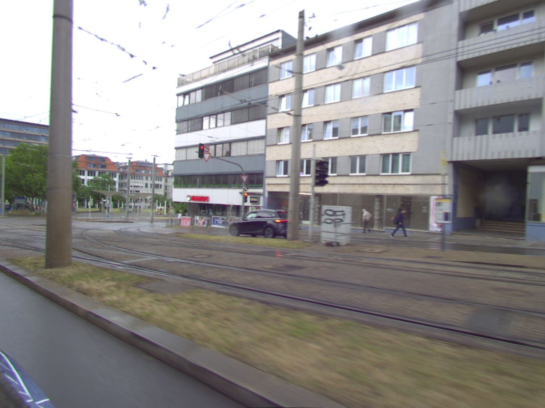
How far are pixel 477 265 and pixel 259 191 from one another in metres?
23.5

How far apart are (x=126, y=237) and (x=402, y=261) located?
1602 centimetres

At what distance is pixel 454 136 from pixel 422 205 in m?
10.4

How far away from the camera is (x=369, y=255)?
34.8 ft

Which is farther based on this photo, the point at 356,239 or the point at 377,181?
the point at 377,181

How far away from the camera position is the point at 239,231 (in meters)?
19.7

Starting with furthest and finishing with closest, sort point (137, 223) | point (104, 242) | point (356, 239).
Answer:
1. point (137, 223)
2. point (104, 242)
3. point (356, 239)

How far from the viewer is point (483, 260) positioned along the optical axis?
348 inches

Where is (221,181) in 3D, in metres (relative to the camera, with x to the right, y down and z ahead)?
(-5.89, -2.61, 39.52)

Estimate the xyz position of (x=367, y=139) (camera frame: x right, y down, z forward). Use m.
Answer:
(6.65, -4.39, 23.66)

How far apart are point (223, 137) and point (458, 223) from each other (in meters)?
22.9

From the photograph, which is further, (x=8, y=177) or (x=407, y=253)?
(x=8, y=177)

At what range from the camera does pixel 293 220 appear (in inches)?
591

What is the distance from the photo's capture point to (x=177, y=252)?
478 inches

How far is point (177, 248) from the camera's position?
525 inches

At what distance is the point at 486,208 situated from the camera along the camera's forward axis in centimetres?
2500

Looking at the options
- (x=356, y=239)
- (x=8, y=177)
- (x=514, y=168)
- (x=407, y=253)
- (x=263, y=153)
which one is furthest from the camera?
(x=8, y=177)

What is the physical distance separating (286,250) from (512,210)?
2040 centimetres

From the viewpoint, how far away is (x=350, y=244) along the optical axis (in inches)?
534

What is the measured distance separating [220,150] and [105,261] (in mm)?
29524

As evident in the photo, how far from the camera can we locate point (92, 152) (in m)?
35.0

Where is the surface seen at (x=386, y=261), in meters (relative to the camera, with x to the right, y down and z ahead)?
(3.17, 1.57, 9.35)

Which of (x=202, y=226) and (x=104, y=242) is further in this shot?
(x=202, y=226)
